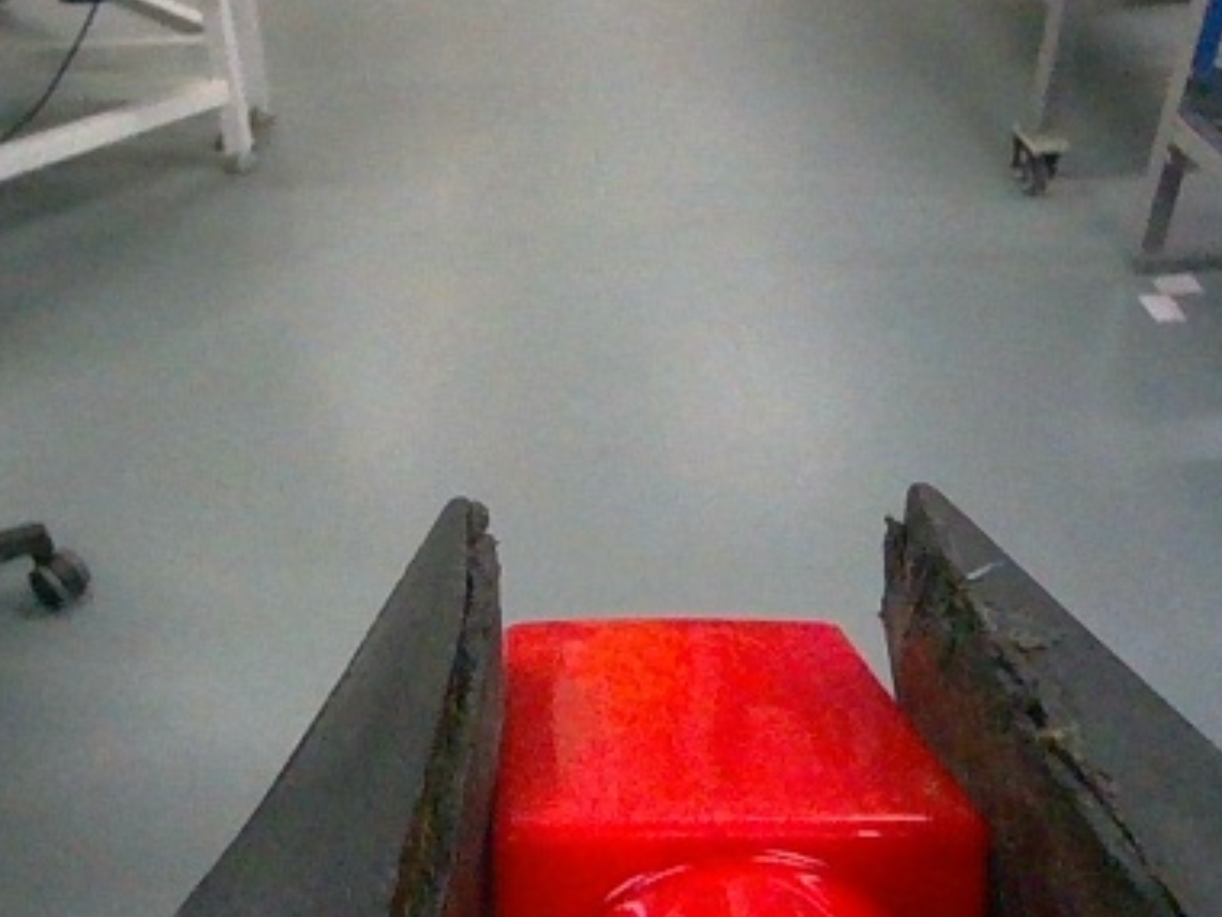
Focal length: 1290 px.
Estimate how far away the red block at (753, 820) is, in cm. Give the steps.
Actual span ≈ 3.0 cm
Opposite edges: (496, 820), (979, 820)
Span in the image = 979 - 496 = 483 px
Distance = focal length × actual span / span in the image = 1290 × 3.0 / 483 = 8.0 cm
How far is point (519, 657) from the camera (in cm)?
9.3
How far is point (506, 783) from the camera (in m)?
0.081
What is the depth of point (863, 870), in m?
0.077
